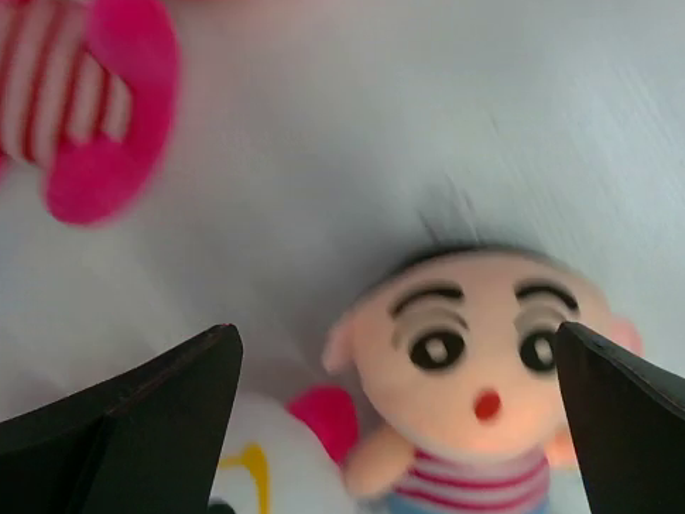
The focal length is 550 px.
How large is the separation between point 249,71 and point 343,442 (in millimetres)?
200

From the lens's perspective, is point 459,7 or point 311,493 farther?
point 459,7

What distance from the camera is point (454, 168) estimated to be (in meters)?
0.302

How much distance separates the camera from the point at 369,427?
0.967 feet

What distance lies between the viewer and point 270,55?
11.75 inches

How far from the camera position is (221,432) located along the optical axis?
0.448 ft

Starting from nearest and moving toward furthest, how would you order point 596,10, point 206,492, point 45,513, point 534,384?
point 45,513
point 206,492
point 534,384
point 596,10

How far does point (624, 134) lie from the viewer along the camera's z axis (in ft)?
0.965

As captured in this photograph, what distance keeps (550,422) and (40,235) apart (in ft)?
0.930

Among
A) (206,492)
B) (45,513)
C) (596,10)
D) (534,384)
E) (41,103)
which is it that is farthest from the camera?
(596,10)

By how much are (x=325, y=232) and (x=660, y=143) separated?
7.64 inches

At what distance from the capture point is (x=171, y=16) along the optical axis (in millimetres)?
298

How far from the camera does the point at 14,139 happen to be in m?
0.255

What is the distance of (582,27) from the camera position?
287 mm

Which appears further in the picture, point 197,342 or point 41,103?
point 41,103

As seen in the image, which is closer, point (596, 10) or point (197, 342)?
point (197, 342)

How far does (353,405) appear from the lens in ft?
0.937

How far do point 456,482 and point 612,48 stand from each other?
24.1 centimetres

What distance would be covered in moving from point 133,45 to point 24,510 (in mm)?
215

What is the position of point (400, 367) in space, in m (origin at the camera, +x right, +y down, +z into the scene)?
(0.025, 0.047, 0.231)

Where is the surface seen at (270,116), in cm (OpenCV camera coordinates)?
(-3.8, -7.6, 30.3)

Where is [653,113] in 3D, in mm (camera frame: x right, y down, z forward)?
(172, -80, 292)

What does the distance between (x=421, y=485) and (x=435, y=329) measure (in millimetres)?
89
